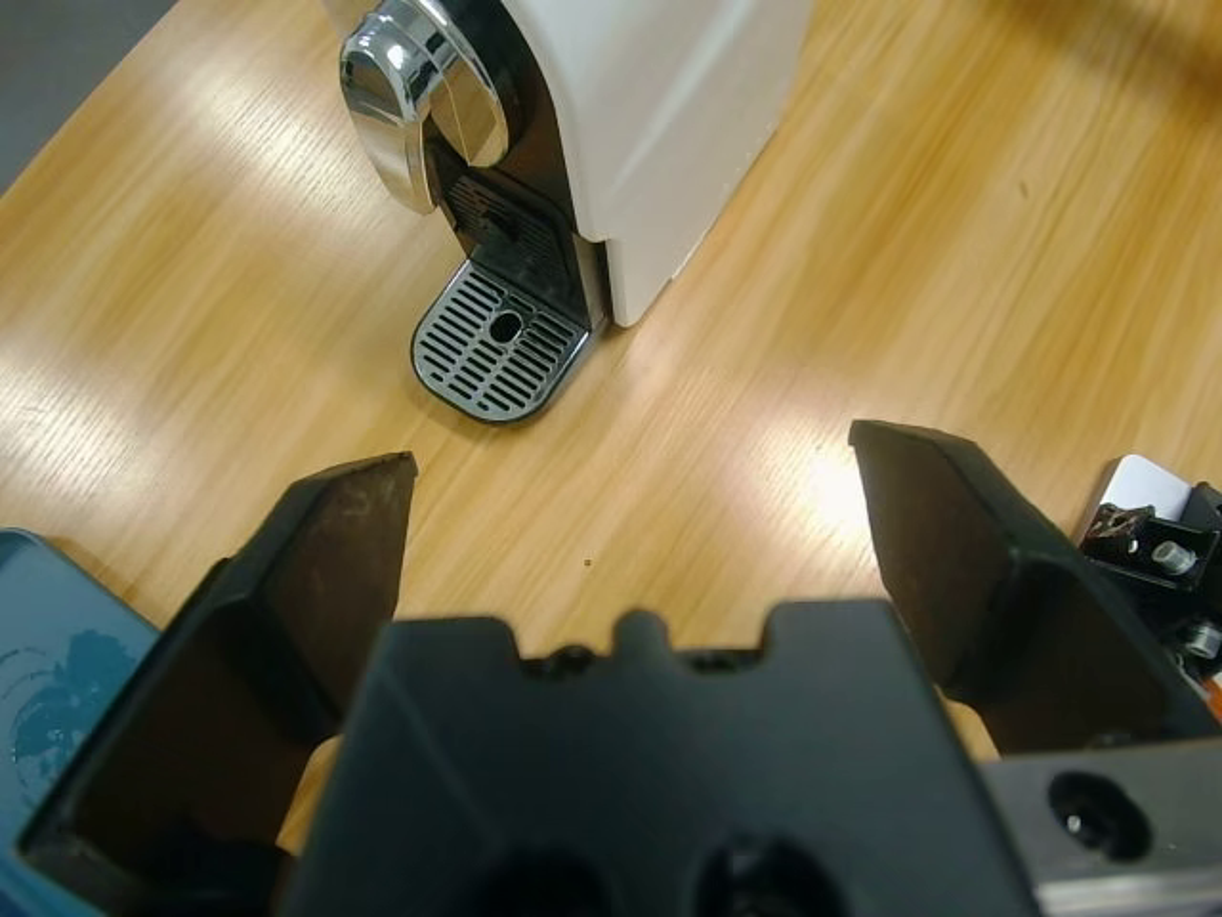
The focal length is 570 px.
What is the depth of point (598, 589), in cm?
31.4
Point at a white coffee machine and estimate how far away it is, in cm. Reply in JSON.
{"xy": [579, 134], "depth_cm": 17.3}
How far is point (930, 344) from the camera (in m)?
0.333
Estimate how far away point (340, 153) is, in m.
0.362
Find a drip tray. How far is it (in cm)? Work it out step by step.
Position in the image: (493, 352)
Opposite edges: (428, 313), (557, 388)
Apparent span = √((557 − 428)² + (388 − 313)²) = 149 px
Real span ≈ 8.5 cm
Depth = focal length × real span / apparent span = 570 × 8.5 / 149 = 32.5 cm
